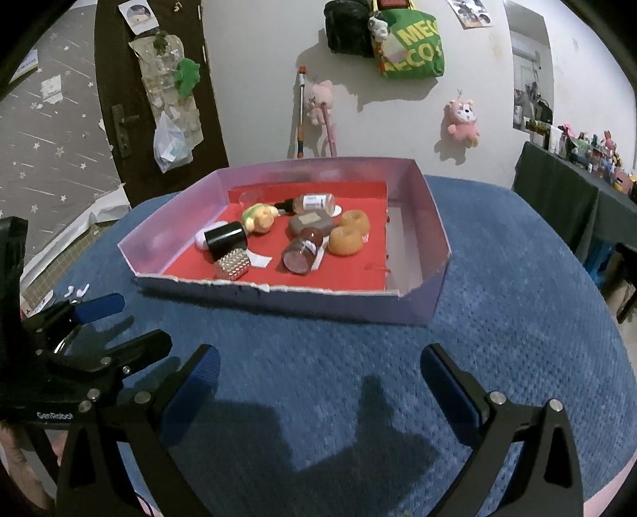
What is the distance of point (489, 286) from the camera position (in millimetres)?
192

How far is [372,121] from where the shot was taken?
1.09 metres

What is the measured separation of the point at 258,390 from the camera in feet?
0.49

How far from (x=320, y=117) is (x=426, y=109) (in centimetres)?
56.1

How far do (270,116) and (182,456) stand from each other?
1529 millimetres

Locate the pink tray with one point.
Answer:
(433, 222)

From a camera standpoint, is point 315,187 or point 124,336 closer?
point 124,336

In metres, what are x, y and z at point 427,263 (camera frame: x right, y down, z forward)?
(0.093, -0.011, 0.195)

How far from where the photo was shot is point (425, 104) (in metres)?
0.94

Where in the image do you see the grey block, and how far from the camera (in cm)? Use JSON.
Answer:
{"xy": [312, 222], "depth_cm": 27.2}

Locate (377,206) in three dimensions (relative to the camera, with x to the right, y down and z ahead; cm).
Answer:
(7.8, -9.4, 31.4)

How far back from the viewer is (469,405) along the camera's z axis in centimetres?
6.2

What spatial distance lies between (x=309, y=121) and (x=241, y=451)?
1413 millimetres

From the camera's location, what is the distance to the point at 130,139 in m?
0.70

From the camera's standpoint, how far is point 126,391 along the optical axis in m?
0.14

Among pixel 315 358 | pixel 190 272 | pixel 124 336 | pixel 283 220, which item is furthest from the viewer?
pixel 283 220

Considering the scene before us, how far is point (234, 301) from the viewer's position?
0.20m

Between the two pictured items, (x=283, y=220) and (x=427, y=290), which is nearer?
(x=427, y=290)

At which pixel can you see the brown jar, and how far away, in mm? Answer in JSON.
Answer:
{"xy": [300, 254], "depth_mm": 218}

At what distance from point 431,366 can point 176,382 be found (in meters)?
0.10
